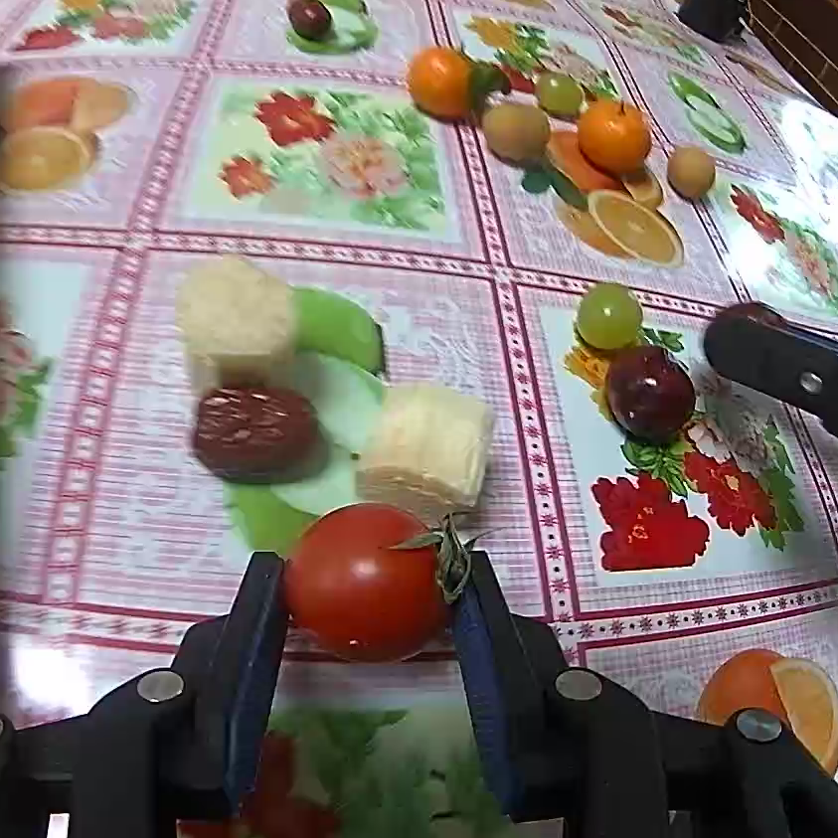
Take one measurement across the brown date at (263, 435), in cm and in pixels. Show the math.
Actual size ≈ 3.2 cm
Edges: (191, 435), (324, 435)
Size in pixels = 324 - 191 = 133 px
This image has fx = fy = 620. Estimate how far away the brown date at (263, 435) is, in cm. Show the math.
Distance = focal length × actual size / size in pixels = 620 × 3.2 / 133 = 14.9 cm
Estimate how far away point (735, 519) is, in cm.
17.0
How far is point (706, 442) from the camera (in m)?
0.184
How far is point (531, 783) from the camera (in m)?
0.065
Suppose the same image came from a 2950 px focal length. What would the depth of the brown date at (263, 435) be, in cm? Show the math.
Distance = focal length × actual size / size in pixels = 2950 × 3.2 / 133 = 71.0 cm
